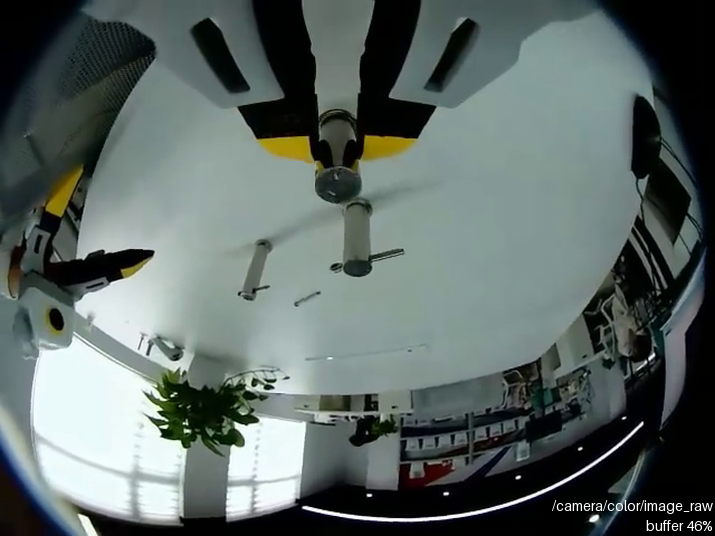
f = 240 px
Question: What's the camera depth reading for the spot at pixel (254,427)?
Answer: 247.2 centimeters.

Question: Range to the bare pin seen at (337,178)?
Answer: 9.5 centimeters.

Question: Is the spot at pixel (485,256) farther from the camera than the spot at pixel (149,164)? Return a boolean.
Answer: True

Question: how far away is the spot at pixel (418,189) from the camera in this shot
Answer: 17.7 centimeters.

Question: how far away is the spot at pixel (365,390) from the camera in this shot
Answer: 90.3 centimeters.

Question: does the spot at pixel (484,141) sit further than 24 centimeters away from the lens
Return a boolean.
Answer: False

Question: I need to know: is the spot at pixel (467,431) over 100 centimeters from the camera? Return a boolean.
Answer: True

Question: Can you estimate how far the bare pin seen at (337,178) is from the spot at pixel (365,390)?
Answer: 100.0 centimeters.

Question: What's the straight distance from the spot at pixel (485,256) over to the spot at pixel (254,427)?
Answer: 343.0 centimeters.

